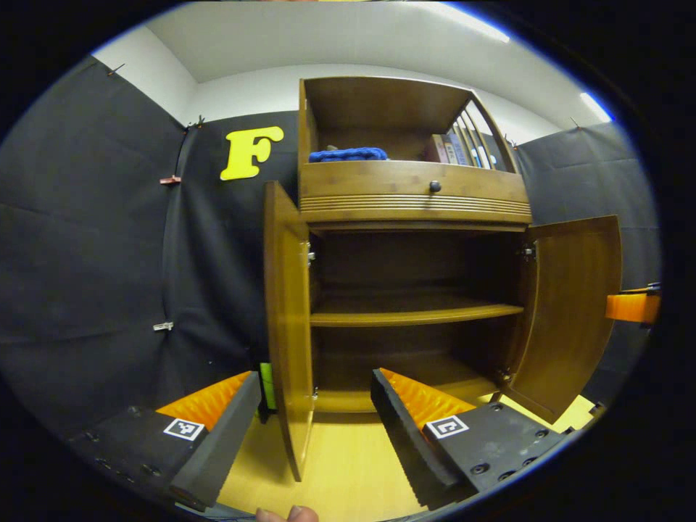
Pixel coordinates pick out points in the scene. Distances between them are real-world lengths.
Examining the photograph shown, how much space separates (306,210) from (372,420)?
67.5cm

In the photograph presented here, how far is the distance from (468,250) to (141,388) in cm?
144.9

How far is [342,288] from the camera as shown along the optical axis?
2.792 feet

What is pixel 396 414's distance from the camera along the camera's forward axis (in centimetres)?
8.8

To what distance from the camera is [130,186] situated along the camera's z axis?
0.539 metres

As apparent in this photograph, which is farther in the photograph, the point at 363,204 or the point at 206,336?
the point at 206,336

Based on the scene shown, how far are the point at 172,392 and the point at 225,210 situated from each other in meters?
0.996

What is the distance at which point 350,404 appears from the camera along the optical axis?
52.8 cm

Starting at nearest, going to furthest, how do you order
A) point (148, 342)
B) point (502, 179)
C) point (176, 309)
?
point (502, 179) < point (148, 342) < point (176, 309)

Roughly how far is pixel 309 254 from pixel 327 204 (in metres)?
0.124

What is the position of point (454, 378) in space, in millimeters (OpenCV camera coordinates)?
(361, 421, 608)

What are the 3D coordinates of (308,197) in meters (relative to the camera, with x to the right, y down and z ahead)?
(-0.080, -0.153, 0.468)

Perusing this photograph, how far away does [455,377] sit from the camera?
61.1 centimetres

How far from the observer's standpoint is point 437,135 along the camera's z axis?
0.719 metres

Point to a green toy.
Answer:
(267, 383)

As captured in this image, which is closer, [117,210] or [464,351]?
[117,210]

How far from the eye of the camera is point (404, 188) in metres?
0.469

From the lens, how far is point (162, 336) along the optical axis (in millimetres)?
702
